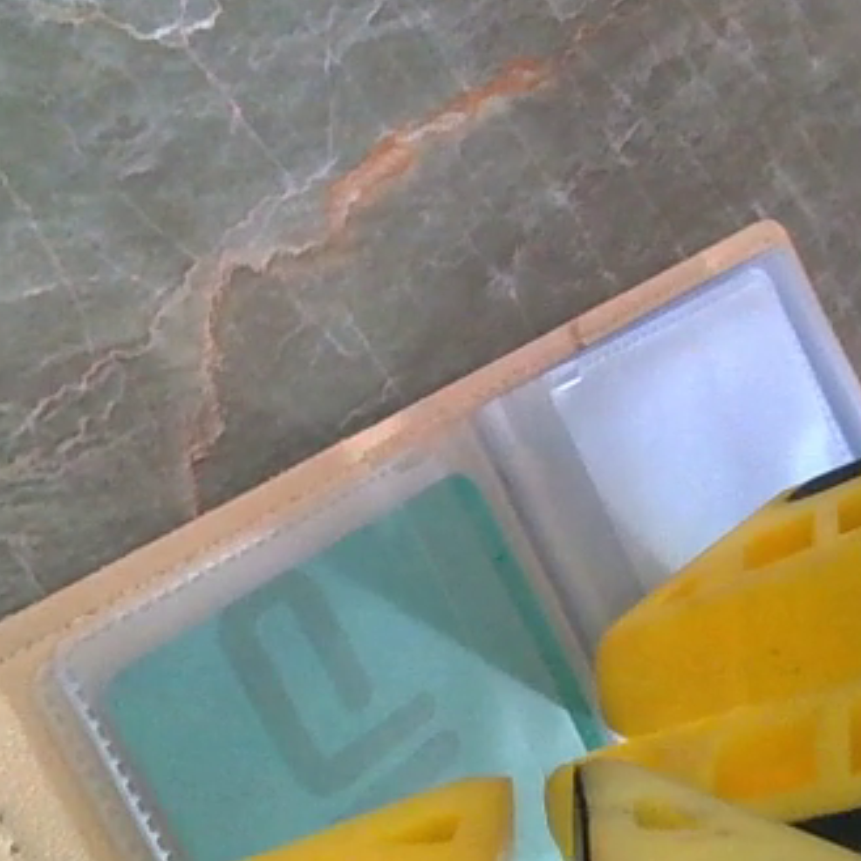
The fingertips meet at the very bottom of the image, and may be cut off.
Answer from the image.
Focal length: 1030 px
Check whether the end effector's approach axis comes within 4.1 centimetres of the teal credit card at pixel (391, 671).
Answer:
Yep.
If the hand keeps moving straight where it points, how far until the fingertips are level with the teal credit card at pixel (391, 671), in cm? Number only.
Answer:
3.5
